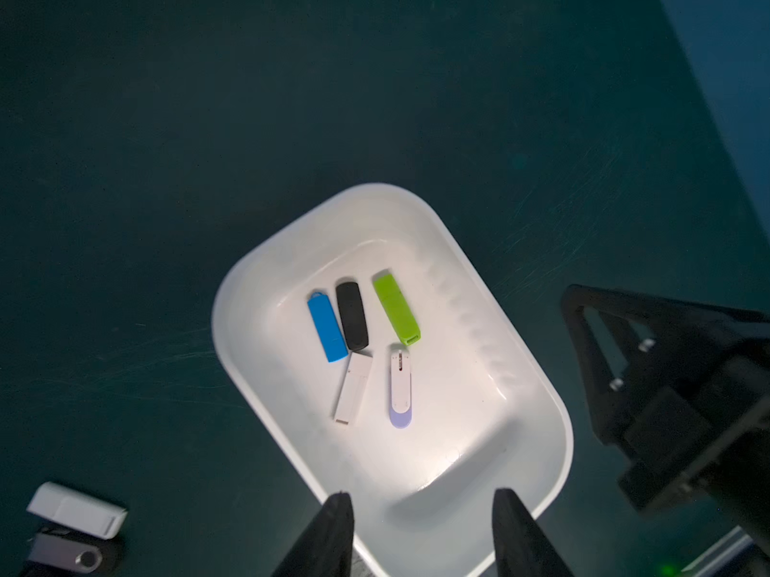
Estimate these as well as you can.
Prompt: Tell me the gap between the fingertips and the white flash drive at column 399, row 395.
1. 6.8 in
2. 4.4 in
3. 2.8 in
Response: 1.

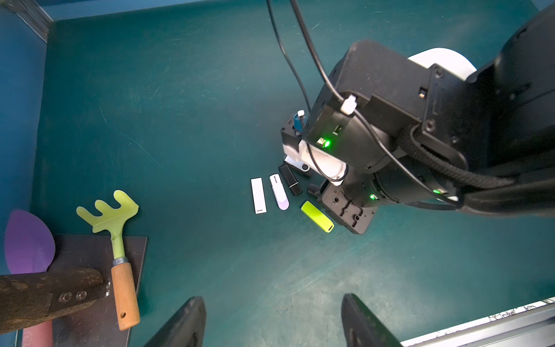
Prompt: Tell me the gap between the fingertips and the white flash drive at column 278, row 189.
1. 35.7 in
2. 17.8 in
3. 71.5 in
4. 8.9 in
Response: 4.

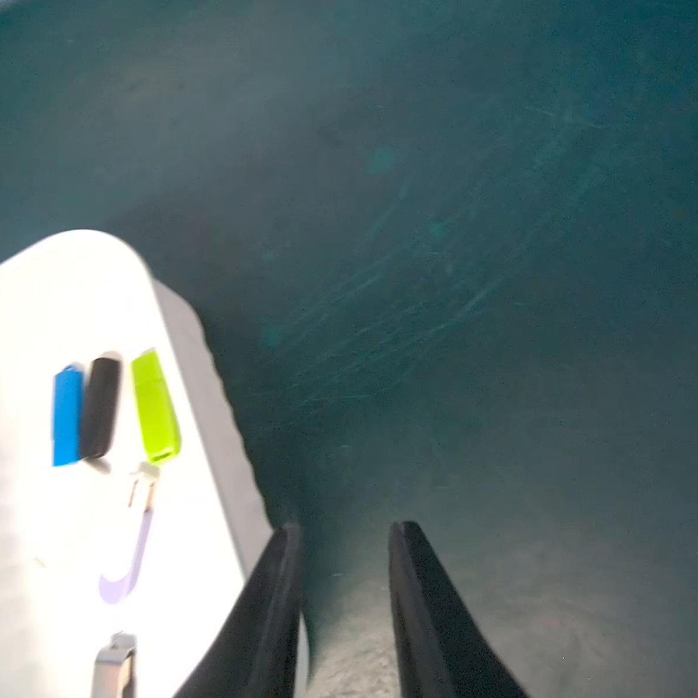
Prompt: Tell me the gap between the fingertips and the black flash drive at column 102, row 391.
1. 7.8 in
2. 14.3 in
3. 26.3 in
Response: 1.

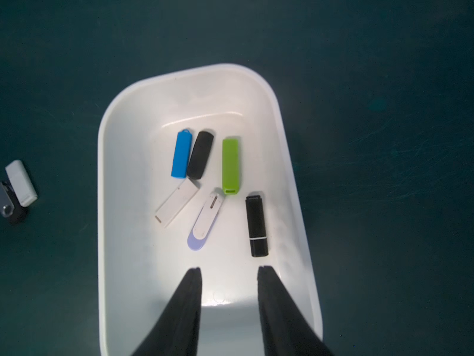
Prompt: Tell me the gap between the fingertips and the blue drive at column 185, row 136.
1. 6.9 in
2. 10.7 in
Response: 1.

